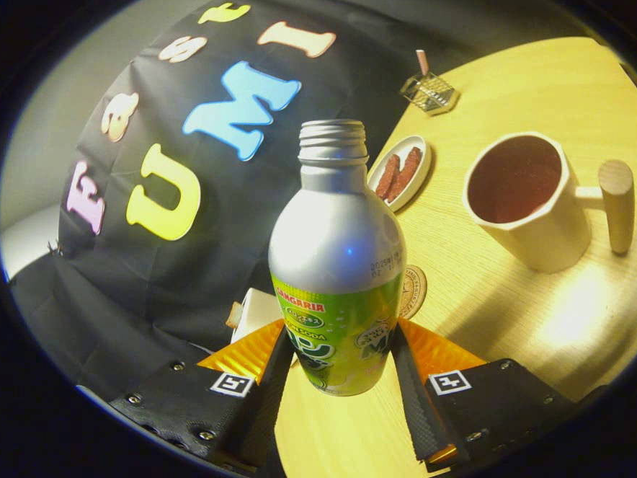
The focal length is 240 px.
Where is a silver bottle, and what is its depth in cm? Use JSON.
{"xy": [337, 248], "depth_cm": 8.2}
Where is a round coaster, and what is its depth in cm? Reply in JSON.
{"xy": [413, 278], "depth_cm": 31.4}
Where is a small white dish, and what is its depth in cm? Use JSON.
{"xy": [411, 141], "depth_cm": 51.0}
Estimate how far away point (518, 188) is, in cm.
15.8
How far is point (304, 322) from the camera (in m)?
0.096
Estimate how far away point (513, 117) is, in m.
0.271
